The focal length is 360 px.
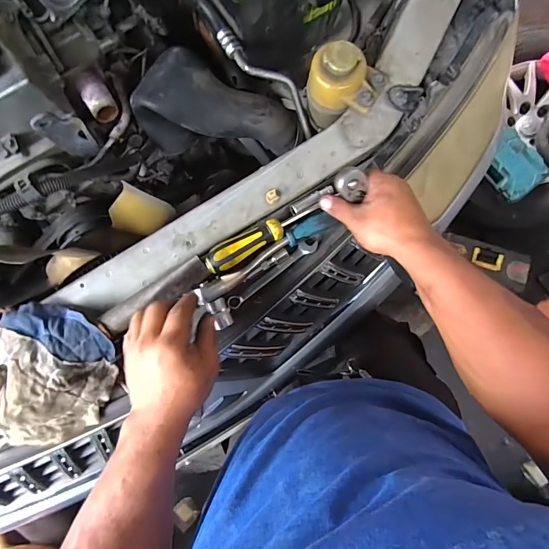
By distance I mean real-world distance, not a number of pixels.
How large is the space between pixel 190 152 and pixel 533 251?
1.555m

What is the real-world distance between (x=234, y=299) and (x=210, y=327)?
0.089 meters

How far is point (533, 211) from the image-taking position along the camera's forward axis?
1.419 meters

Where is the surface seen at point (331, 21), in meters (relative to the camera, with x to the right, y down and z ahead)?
(0.094, -0.414, 0.587)

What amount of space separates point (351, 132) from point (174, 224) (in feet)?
0.868

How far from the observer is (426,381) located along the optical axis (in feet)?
1.833

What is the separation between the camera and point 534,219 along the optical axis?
1.439 meters

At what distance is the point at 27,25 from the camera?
0.535m

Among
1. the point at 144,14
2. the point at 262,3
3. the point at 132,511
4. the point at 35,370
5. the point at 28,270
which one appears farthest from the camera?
the point at 28,270

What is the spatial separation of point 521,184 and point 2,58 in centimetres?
149.4

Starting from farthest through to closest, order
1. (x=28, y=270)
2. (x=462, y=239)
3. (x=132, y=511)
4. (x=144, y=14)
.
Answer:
(x=462, y=239) > (x=28, y=270) > (x=144, y=14) > (x=132, y=511)

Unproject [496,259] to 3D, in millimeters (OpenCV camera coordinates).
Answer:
(893, -61, 1441)

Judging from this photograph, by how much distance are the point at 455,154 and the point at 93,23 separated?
2.083 ft

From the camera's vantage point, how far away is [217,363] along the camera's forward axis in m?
0.377

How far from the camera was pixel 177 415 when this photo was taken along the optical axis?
34.8cm

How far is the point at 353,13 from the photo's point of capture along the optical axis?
66.4 centimetres

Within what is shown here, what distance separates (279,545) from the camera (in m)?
0.230

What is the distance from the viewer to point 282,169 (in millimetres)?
474

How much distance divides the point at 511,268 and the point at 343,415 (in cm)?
142.3

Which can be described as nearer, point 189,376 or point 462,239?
point 189,376

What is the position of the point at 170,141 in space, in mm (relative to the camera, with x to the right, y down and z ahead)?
(-173, -222, 597)

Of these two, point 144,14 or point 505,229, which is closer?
point 144,14

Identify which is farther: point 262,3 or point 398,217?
point 262,3
